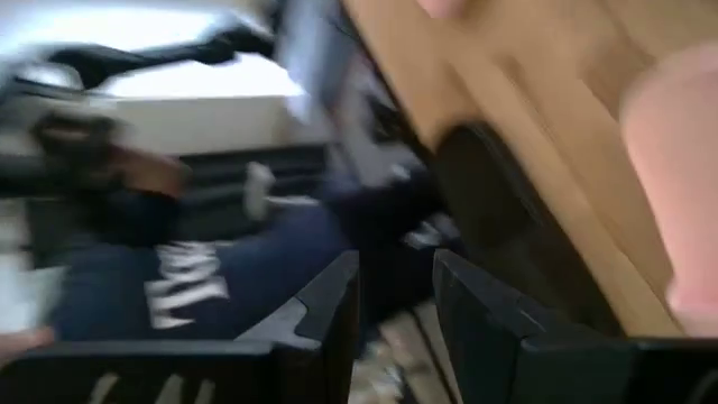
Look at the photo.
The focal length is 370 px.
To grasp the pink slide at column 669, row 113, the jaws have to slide right.
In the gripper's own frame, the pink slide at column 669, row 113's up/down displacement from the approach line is 2.8 centimeters up.
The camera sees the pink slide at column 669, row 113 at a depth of 23.0 centimeters.
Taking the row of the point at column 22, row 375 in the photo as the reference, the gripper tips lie above it.
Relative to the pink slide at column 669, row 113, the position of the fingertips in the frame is lower.
